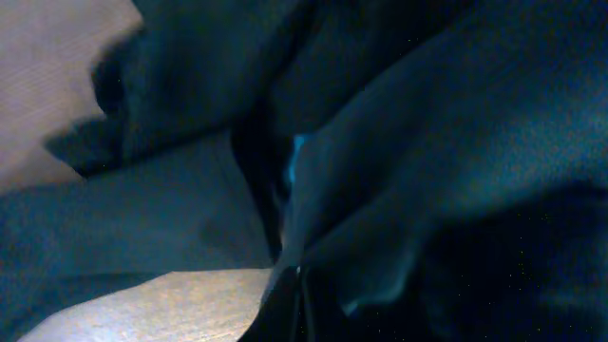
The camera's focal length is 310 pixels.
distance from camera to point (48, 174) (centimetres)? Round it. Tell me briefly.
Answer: The depth of point (48, 174) is 20 cm.
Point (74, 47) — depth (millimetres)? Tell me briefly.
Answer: From the lens, point (74, 47) is about 181 mm away.
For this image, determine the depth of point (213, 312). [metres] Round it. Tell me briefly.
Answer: The distance from the camera to point (213, 312) is 0.20 m.
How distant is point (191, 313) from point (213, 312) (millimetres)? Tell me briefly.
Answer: As the crow flies, point (213, 312) to point (191, 313) is 15 mm.
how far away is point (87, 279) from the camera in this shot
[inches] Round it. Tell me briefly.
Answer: The estimated depth of point (87, 279) from the camera is 8 in.
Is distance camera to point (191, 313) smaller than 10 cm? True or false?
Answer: false
